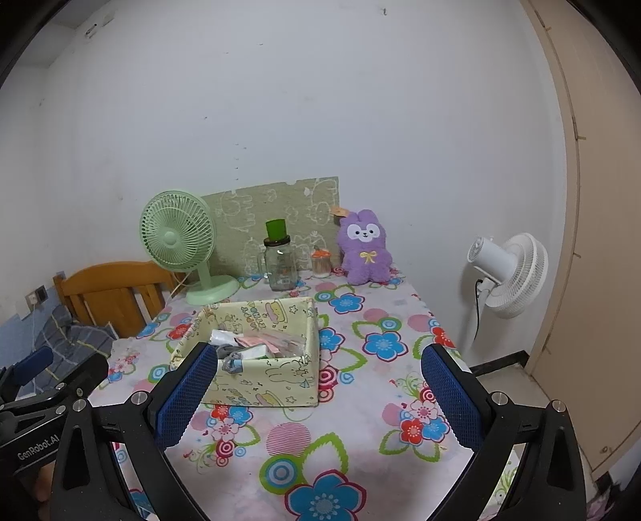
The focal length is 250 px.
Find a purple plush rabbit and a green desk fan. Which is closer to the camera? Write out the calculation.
Purple plush rabbit: pixel (365, 249), depth ≈ 64.2 cm
Green desk fan: pixel (180, 244), depth ≈ 52.3 cm
Compare the depths: 52.3 < 64.2
Closer to the camera: green desk fan
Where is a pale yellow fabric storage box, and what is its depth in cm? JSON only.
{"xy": [280, 384], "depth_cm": 28.5}
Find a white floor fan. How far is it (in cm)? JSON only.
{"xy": [508, 272], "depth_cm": 59.3}
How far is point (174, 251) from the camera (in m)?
0.53
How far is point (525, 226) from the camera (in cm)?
73.8
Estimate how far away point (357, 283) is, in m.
0.65
